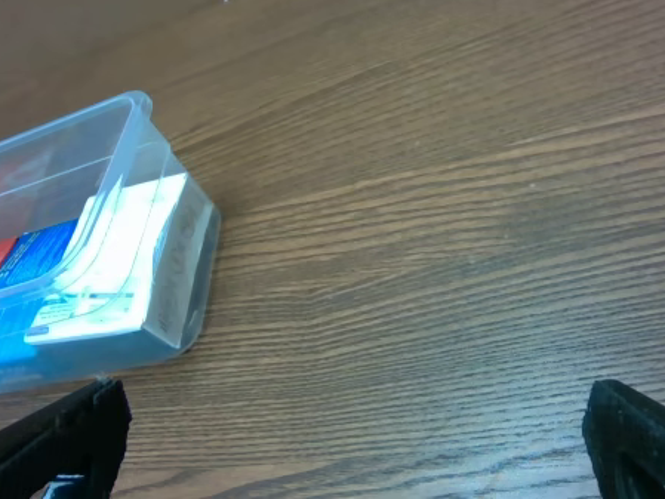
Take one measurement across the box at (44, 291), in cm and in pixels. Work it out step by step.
True size ≈ 15.6 cm
Opposite edges: (11, 138), (64, 380)
Apparent size = √((64 − 11)² + (380 − 138)²) = 248 px
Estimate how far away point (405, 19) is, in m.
0.403
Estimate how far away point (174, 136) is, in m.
0.431
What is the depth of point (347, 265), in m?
0.273
